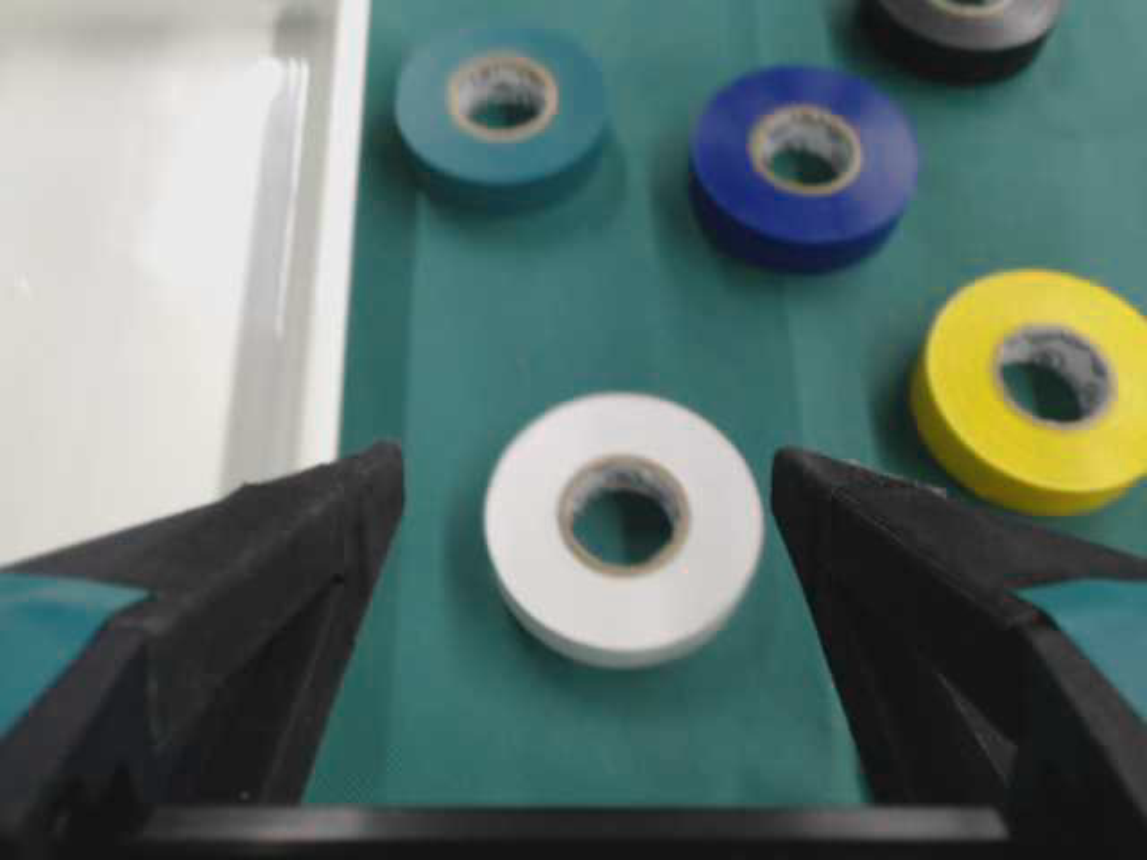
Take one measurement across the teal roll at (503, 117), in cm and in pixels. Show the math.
True size ≈ 7.0 cm
Endpoints: (396, 117), (606, 117)
Apparent size = 606 − 396 = 210 px
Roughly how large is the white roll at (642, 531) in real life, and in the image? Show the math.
True size ≈ 7.6 cm
Endpoints: (486, 531), (764, 531)
Apparent size = 764 − 486 = 278 px
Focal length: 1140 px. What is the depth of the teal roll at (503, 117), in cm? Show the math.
Distance = focal length × true size ÷ apparent size = 1140 × 7.0 ÷ 210 = 38.0 cm
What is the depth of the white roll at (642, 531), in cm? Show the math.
Distance = focal length × true size ÷ apparent size = 1140 × 7.6 ÷ 278 = 31.2 cm
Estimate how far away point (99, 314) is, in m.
0.361
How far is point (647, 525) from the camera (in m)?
0.333
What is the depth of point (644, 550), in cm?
32.9
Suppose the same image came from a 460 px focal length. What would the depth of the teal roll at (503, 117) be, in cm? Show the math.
Distance = focal length × true size ÷ apparent size = 460 × 7.0 ÷ 210 = 15.3 cm
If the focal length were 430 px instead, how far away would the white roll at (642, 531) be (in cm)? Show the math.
Distance = focal length × true size ÷ apparent size = 430 × 7.6 ÷ 278 = 11.8 cm
